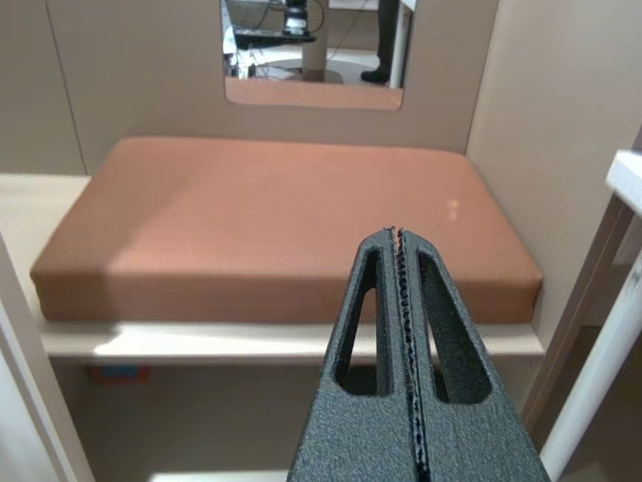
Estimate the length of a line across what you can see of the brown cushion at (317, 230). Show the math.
True size ~ 66.5 cm
Endpoints: (56, 228), (514, 233)
Size in pixels = sqrt((514 - 56)**2 + (233 - 228)**2) = 458 px
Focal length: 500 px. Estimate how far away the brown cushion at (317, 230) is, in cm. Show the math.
Distance from the camera = focal length * true size / size in pixels = 500 * 66.5 / 458 = 72.6 cm
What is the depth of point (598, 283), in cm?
62.8
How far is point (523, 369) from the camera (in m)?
0.762
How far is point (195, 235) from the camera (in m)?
0.692
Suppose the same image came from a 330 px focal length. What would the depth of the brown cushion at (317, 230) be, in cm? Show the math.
Distance from the camera = focal length * true size / size in pixels = 330 * 66.5 / 458 = 47.9 cm
